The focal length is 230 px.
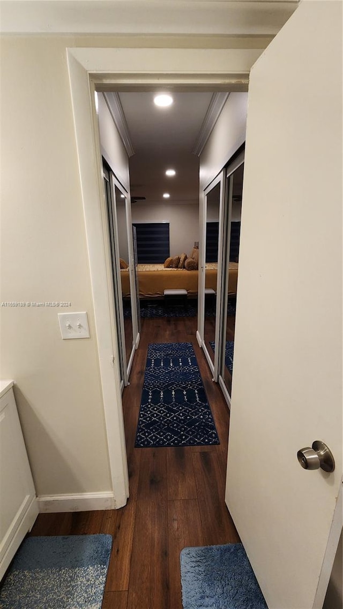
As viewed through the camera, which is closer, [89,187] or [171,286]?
[89,187]

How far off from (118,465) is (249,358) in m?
0.96

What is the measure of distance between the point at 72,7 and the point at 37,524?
2.32m

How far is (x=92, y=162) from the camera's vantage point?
95 cm

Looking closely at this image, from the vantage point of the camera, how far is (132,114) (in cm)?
216

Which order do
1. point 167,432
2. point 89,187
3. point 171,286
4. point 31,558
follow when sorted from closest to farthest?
point 89,187
point 31,558
point 167,432
point 171,286

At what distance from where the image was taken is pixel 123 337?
234 cm

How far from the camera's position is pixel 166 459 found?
1688 millimetres

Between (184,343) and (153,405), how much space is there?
135 centimetres

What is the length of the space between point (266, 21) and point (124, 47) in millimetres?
517

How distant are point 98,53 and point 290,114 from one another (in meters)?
0.75

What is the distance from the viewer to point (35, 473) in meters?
1.30

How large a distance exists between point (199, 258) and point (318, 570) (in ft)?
9.87

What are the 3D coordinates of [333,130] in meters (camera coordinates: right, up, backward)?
(0.36, 0.39, -0.52)

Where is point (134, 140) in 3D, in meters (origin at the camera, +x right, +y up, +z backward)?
(-0.44, 1.95, -2.78)

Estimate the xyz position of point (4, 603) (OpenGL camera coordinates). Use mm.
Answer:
(-719, -1290, -1008)

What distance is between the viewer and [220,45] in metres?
0.89

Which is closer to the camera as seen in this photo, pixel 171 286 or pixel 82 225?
pixel 82 225

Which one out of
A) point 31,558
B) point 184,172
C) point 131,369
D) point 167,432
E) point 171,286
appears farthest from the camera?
point 171,286

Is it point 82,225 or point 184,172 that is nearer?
point 82,225

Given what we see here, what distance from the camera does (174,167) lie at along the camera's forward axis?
3.99 meters

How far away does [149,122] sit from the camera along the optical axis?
7.64ft

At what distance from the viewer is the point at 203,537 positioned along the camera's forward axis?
1.22m
